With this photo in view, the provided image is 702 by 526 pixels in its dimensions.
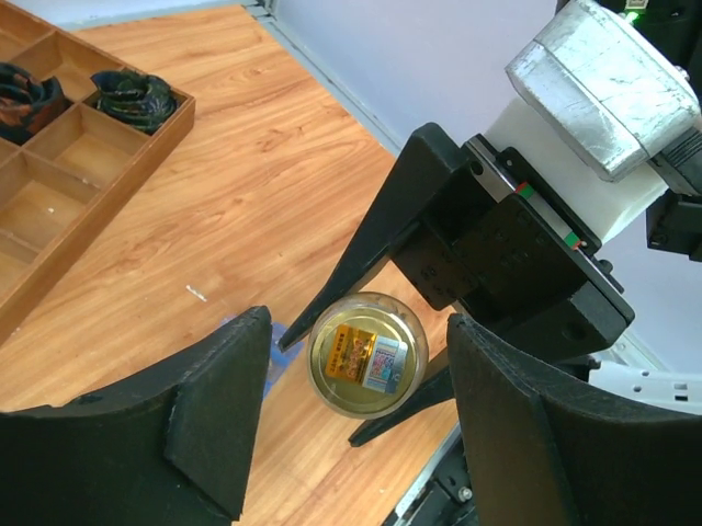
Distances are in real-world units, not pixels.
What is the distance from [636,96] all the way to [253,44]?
710 millimetres

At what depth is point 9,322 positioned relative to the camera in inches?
14.12

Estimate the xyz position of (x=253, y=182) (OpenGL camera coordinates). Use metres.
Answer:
(-0.134, 0.109, -0.550)

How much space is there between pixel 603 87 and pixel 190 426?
119 millimetres

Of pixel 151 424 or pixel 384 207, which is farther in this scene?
pixel 384 207

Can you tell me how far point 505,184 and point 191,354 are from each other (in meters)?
0.122

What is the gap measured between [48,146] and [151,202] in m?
0.111

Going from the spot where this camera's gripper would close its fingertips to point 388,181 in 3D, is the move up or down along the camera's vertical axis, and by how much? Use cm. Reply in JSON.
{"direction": "up", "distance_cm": 5.2}

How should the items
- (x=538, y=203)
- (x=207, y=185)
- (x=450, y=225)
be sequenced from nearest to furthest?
(x=538, y=203), (x=450, y=225), (x=207, y=185)

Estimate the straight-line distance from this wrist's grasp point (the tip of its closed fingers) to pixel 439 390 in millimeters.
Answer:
62

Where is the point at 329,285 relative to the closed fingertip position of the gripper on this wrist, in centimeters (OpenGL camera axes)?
(-1.2, 1.0, -3.9)

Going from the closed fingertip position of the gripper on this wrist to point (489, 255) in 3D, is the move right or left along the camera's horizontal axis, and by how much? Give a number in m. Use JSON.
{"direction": "right", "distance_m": 0.055}

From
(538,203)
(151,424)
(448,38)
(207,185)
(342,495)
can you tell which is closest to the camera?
(151,424)

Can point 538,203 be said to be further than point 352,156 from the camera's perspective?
No

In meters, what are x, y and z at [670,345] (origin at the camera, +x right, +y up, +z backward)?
(0.466, -0.118, -0.631)

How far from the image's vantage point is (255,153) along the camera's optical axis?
0.575m

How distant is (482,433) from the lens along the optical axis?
0.107 metres

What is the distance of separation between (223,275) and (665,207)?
0.402 metres

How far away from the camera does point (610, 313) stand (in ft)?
0.476

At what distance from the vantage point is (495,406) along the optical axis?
96 millimetres

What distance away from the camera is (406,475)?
43.4 cm

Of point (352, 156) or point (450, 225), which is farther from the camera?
point (352, 156)

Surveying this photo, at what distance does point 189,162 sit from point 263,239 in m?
0.138

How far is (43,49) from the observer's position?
0.491 metres

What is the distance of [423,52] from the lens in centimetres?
65.6

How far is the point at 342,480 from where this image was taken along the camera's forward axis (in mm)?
410

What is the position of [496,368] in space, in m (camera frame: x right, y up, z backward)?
(0.031, -0.023, -0.095)
